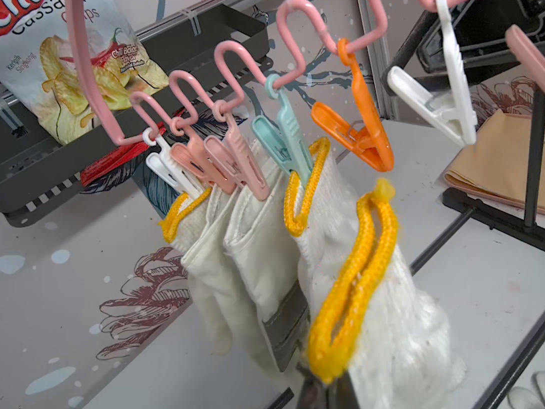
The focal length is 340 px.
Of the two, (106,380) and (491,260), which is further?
(106,380)

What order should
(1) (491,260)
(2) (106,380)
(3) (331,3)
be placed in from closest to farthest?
(1) (491,260)
(2) (106,380)
(3) (331,3)

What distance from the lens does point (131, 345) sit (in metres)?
0.700

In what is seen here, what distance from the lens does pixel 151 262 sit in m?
0.694

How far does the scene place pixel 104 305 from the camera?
66.0 cm

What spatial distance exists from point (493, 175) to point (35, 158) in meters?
0.732

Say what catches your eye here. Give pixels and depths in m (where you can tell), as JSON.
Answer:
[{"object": "orange peg", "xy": [355, 128]}, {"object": "white peg", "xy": [442, 99], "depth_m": 0.180}]

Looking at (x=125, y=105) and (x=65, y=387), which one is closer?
(x=125, y=105)

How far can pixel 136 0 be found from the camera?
0.562 metres

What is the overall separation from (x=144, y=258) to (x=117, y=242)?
58 millimetres

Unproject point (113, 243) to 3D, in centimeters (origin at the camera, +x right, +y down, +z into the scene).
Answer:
(-27.3, 6.2, 64.8)

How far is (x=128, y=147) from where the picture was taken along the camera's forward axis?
45.1 centimetres

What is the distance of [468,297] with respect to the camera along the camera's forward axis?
47.3 centimetres

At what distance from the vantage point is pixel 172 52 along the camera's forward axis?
55.3cm

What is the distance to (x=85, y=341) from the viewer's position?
2.152 ft

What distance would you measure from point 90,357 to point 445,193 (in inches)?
27.79

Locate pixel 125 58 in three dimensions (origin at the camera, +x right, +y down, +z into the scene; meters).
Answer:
(-0.181, -0.174, 0.449)

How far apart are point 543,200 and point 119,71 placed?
67.3 centimetres
